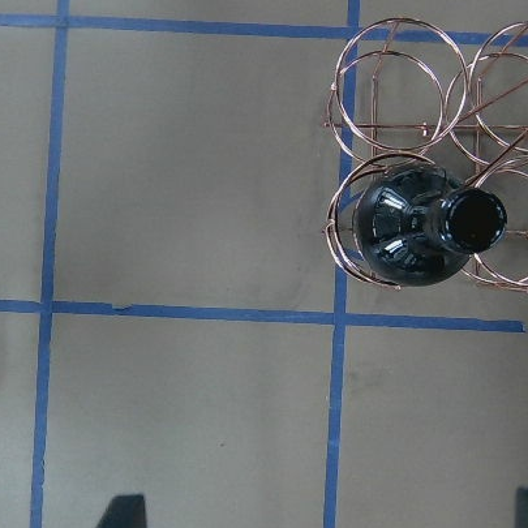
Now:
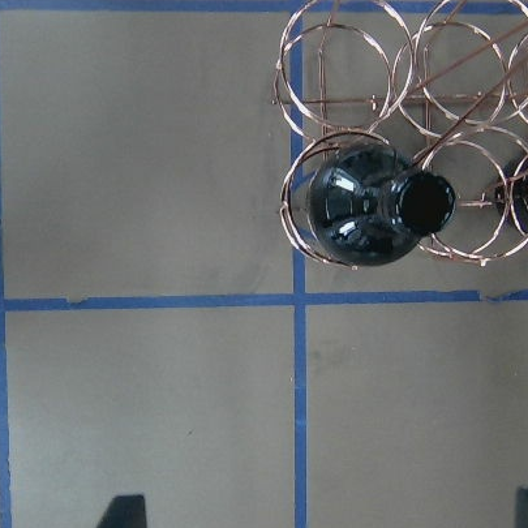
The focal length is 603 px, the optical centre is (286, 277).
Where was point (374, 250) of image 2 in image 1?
[420, 270]
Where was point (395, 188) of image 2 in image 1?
[445, 204]
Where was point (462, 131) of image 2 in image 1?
[513, 158]
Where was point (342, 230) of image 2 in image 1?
[388, 247]
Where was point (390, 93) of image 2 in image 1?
[442, 119]
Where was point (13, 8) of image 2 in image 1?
[83, 26]
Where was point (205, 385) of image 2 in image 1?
[240, 398]
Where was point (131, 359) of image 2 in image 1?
[169, 367]
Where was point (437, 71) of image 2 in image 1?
[490, 98]
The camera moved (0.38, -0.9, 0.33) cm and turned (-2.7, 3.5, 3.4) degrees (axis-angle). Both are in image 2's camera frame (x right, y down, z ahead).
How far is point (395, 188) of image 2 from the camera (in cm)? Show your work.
Same point in image 1: (445, 204)
Lens distortion: small
Corrected for the turn = (445, 204) rotated by (2.7, -3.5, -3.4) degrees = (402, 168)
Parallax in y = 168 - 188 = -20 px
Pixels from centre = 168 - 277 = -109 px
Depth = (focal length * move down - pixels from centre * move ahead) / parallax = (603 * (-0.9) - (-109) * 0.33) / (-20) = (-542.7 - (-35.97)) / (-20) = -506.73 / (-20) = 25.3 cm
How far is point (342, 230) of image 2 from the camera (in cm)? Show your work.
Same point in image 1: (388, 247)
Lens distortion: small
Corrected for the turn = (388, 247) rotated by (2.7, -3.5, -3.4) degrees = (348, 214)
Parallax in y = 214 - 230 = -16 px
Pixels from centre = 214 - 277 = -63 px
Depth = (focal length * move down - pixels from centre * move ahead) / parallax = (603 * (-0.9) - (-63) * 0.33) / (-16) = (-542.7 - (-20.79)) / (-16) = -521.91 / (-16) = 32.6 cm
